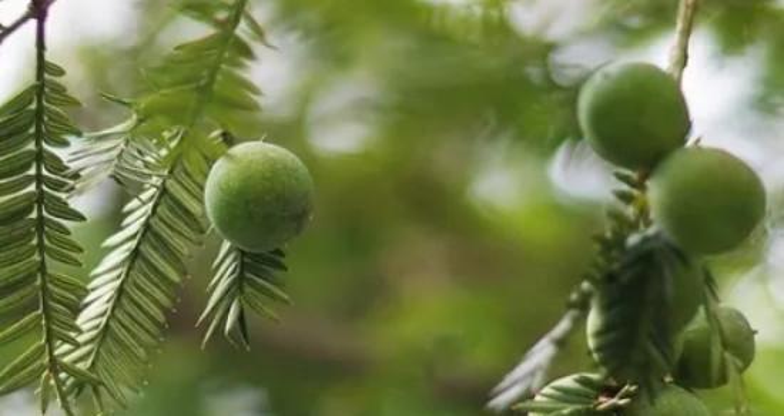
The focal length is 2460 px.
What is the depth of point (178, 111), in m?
0.586
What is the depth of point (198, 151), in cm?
60.0
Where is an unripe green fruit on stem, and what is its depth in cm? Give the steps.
Pixel: (633, 114)
Endpoints: (582, 89), (684, 141)
Size in the image = √((684 − 582)² + (141 − 89)²) = 114 px
Real size ≈ 2.5 cm
Distance from the camera = focal length × real size ÷ size in the image = 2460 × 2.5 ÷ 114 = 53.9 cm
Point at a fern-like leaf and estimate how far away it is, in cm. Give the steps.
Pixel: (141, 278)
Endpoints: (96, 401), (193, 147)
Size in the image = √((193 − 96)² + (401 − 147)²) = 272 px
Real size ≈ 6.9 cm
Distance from the camera = focal length × real size ÷ size in the image = 2460 × 6.9 ÷ 272 = 62.4 cm
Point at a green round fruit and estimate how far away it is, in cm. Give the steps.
Pixel: (706, 200)
Endpoints: (650, 183), (763, 215)
Size in the image = √((763 − 650)² + (215 − 183)²) = 117 px
Real size ≈ 2.4 cm
Distance from the camera = focal length × real size ÷ size in the image = 2460 × 2.4 ÷ 117 = 50.5 cm
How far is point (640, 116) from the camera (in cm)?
51.7
